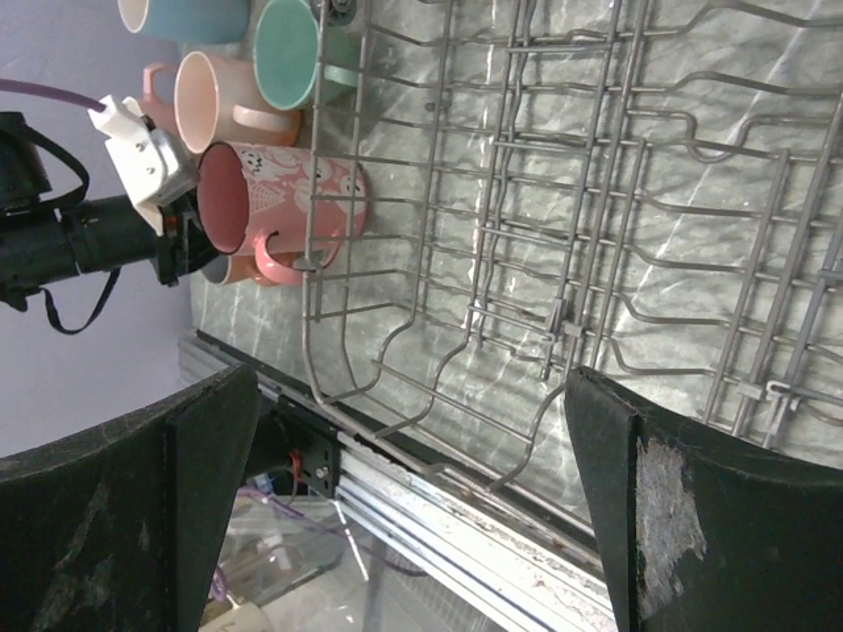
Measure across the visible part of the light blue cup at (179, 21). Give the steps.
Physical size ≈ 11.8 cm
Edge pixels: (124, 21), (248, 21)
Size in the image = 248 − 124 = 124 px
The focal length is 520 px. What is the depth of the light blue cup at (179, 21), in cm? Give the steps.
Distance from the camera = focal length × physical size / size in the image = 520 × 11.8 / 124 = 49.5 cm
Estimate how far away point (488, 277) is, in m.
0.370
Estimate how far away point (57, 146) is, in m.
0.401
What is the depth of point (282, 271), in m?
0.378
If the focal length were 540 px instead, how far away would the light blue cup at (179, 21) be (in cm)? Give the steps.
Distance from the camera = focal length × physical size / size in the image = 540 × 11.8 / 124 = 51.4 cm
